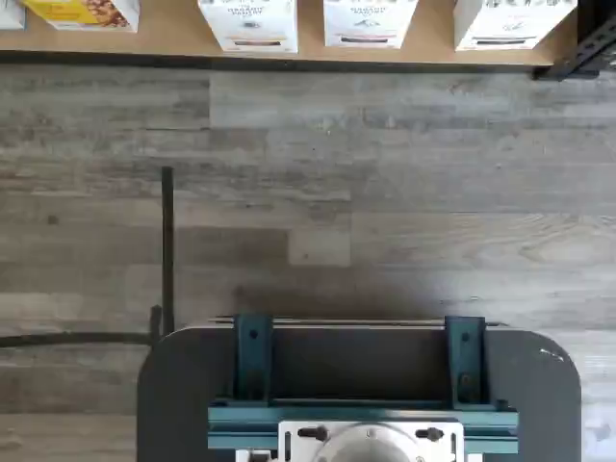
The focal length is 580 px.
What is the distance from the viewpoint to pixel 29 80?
1004 millimetres

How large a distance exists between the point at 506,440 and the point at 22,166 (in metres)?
0.87

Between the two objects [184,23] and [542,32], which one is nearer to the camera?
[542,32]

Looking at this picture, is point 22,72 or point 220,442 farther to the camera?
point 22,72

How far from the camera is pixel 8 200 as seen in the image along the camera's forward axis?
1004mm

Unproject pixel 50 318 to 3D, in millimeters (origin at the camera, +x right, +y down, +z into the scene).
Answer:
(-454, 131, 999)

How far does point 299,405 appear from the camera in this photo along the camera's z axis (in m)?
0.60

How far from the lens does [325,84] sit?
0.99m

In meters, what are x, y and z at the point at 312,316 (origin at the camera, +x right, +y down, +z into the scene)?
(-0.007, 0.127, 0.985)

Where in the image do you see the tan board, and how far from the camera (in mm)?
(173,38), 925 mm

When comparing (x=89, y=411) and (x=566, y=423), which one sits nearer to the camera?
(x=566, y=423)

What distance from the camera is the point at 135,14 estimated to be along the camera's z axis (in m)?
0.91

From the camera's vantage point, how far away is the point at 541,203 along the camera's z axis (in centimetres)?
98.3

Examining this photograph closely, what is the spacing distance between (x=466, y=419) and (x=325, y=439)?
143 millimetres

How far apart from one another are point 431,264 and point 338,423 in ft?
1.52

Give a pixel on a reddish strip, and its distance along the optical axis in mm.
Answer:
(370, 34), 848 mm

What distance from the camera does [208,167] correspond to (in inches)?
39.19

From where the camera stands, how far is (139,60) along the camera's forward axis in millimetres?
971

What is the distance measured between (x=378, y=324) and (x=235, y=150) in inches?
17.85
